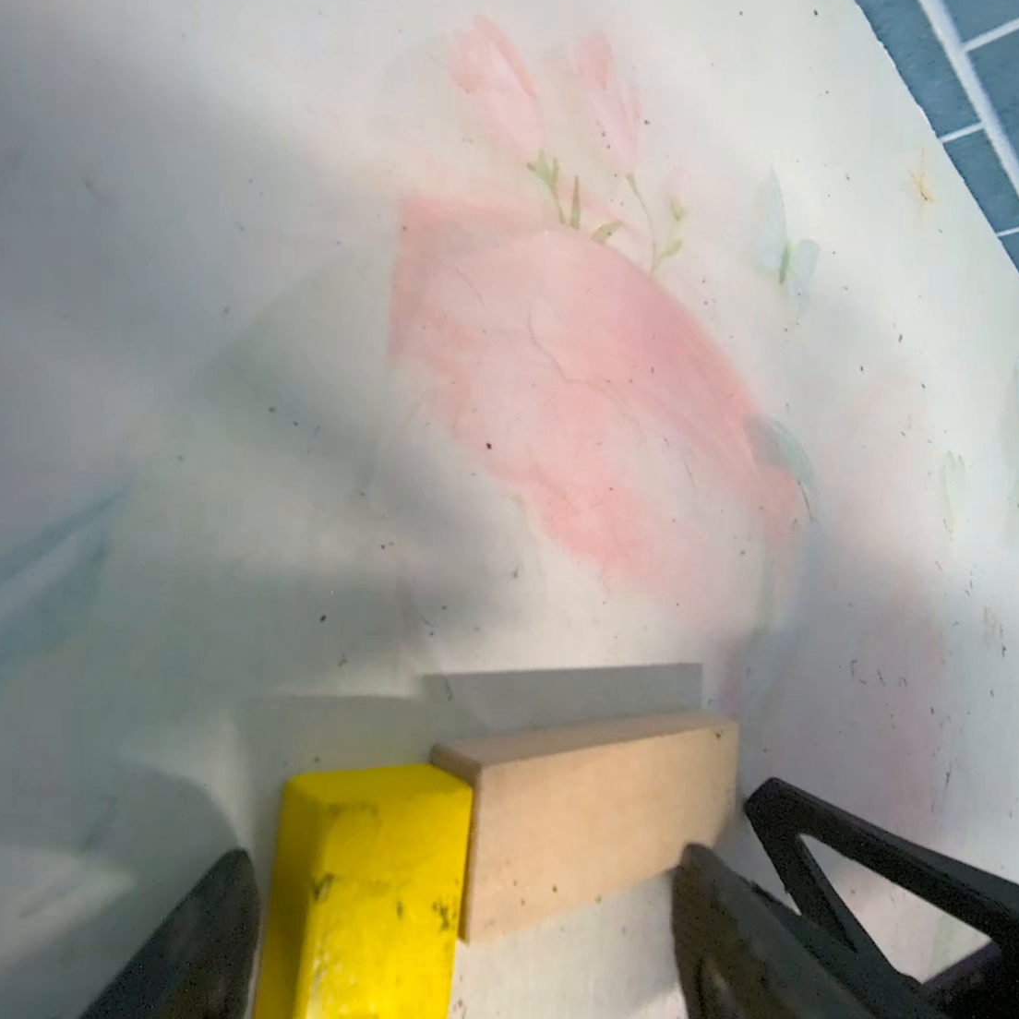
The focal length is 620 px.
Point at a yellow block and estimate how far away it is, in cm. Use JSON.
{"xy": [366, 892], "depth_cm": 9.7}
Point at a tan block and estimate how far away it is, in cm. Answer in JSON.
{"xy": [597, 813], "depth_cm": 12.9}
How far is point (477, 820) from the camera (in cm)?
11.0
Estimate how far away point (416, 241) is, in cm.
11.6
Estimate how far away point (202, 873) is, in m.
0.092
